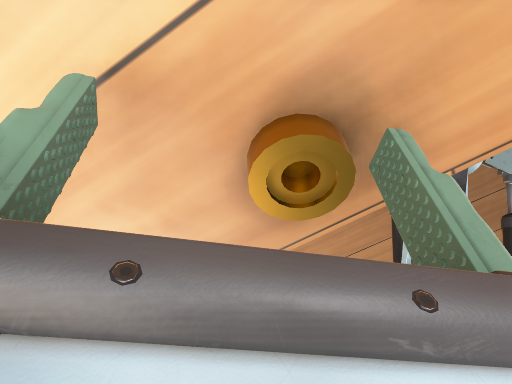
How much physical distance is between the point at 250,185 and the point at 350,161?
0.04 metres

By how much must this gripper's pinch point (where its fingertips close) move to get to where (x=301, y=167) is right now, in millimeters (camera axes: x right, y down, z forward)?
(26, 14, 34)

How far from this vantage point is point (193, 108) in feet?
0.54

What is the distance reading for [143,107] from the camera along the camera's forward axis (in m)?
0.17

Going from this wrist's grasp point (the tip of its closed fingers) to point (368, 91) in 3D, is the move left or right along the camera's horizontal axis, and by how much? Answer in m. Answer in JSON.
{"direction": "right", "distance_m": 0.052}

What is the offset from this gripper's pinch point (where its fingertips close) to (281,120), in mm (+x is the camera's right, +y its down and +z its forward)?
(15, -5, 18)

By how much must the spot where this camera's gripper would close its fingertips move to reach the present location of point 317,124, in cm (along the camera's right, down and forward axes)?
(3.0, -0.3, 1.3)

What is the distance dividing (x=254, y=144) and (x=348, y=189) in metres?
0.05

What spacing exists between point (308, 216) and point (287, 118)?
0.05 meters

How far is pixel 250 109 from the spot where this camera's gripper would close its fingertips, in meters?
0.02

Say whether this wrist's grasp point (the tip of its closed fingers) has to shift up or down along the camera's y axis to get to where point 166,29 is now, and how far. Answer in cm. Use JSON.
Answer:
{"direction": "up", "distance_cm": 3.6}

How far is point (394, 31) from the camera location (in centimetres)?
14.9

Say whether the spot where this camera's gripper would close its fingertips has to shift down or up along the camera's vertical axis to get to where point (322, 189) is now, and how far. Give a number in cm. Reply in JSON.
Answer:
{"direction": "down", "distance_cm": 2.5}

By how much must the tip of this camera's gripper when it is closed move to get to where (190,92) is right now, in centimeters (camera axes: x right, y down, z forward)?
(-2.3, -1.6, 1.1)

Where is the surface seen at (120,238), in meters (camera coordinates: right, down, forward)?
(-0.022, 0.008, 0.064)

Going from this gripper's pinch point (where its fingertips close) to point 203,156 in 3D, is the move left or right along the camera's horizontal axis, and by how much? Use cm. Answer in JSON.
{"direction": "left", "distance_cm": 2.1}

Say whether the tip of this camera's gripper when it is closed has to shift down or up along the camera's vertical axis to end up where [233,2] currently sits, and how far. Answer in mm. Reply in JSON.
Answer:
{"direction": "up", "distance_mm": 43}

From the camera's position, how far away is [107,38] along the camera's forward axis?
0.480 feet

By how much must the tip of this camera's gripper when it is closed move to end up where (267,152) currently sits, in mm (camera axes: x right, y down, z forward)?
(9, 9, 10)

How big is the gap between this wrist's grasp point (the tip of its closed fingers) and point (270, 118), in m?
0.02
